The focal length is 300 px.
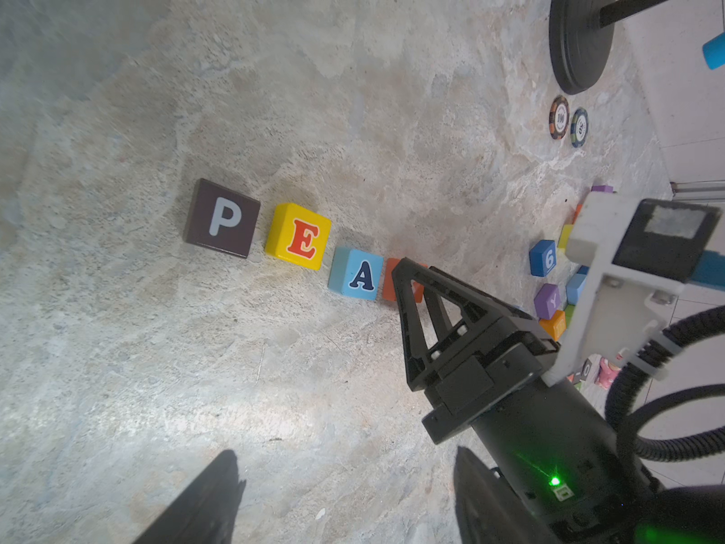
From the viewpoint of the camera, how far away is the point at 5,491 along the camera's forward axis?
0.119 meters

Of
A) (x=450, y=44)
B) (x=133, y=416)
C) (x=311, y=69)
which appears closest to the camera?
(x=133, y=416)

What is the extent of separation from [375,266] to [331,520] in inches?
7.62

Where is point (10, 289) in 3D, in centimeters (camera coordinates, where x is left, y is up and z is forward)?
(14.0, -0.6, 11.4)

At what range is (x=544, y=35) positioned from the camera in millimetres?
308

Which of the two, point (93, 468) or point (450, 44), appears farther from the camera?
point (450, 44)

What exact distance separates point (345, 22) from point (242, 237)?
13.4 centimetres

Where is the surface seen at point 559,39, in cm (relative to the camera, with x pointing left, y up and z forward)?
(-18.6, 20.6, 30.8)

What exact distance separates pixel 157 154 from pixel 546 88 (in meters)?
0.357

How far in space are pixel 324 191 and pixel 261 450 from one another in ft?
0.525

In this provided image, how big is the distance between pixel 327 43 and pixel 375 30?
0.038 m

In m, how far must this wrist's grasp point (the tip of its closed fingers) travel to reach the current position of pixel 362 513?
0.214

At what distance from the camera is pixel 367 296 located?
8.01 inches

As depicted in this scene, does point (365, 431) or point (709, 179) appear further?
point (709, 179)

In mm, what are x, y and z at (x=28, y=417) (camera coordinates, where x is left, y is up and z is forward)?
(144, -58, 121)

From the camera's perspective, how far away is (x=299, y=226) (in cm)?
16.6

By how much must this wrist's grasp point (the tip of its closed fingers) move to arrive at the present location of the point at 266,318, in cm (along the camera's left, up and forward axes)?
(5.4, 2.8, 8.7)

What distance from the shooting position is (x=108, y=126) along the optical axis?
12.6 centimetres

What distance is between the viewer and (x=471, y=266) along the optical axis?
29.6 cm

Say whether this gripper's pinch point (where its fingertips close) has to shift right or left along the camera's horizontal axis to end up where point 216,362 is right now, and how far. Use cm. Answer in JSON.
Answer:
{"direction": "left", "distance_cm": 7.8}

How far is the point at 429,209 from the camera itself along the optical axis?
0.823 ft

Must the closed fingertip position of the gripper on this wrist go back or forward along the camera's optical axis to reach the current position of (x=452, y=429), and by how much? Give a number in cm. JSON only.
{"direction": "forward", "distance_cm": 6.1}

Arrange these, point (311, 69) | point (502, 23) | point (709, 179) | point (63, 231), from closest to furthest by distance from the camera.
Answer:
point (63, 231) < point (311, 69) < point (502, 23) < point (709, 179)

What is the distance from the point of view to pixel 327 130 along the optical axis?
18.7 centimetres

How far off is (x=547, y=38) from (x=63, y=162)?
0.392 metres

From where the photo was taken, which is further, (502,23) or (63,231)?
(502,23)

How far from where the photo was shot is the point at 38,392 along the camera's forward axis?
4.80 inches
